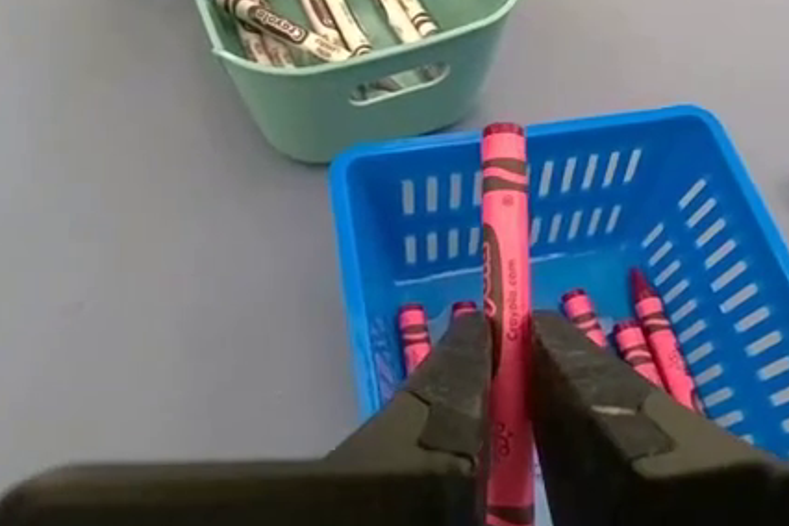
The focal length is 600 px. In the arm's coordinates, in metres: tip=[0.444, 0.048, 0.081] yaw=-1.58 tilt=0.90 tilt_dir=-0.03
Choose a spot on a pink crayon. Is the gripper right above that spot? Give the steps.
Pink crayon: at (502, 241)
Where the gripper would land: (480, 452)
Offset right in the image ≈ -0.002 m
Offset up in the image ≈ 0.013 m
Image right, in the arm's axes = (cos(yaw), sin(yaw)) = (cos(-1.58), sin(-1.58)) = (-0.009, -1.000)
Image up, in the arm's axes = (-sin(yaw), cos(yaw)) = (1.000, -0.009)
Move = offset right · image right + offset up · image up = -0.002 · (-0.009, -1.000) + 0.013 · (1.000, -0.009) = (0.013, 0.002) m
Target = tip + move = (0.444, 0.048) + (0.013, 0.002) = (0.457, 0.050) m
Length of the move = √(0.013² + 0.002²) = 0.013 m
Lined up (within 0.02 m)? 0.013 < 0.02, so yes
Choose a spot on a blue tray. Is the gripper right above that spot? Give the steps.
Blue tray: at (751, 317)
Where the gripper would land: (480, 452)
Offset right in the image ≈ 0.073 m
Offset up in the image ≈ 0.028 m
Image right, in the arm's axes = (cos(yaw), sin(yaw)) = (cos(-1.58), sin(-1.58)) = (-0.009, -1.000)
Image up, in the arm's axes = (-sin(yaw), cos(yaw)) = (1.000, -0.009)
Move = offset right · image right + offset up · image up = 0.073 · (-0.009, -1.000) + 0.028 · (1.000, -0.009) = (0.027, -0.073) m
Target = tip + move = (0.444, 0.048) + (0.027, -0.073) = (0.471, -0.025) m
Length of the move = √(0.027² + (-0.073)²) = 0.078 m
Lined up (within 0.02 m)? 0.078 ≥ 0.02, so no
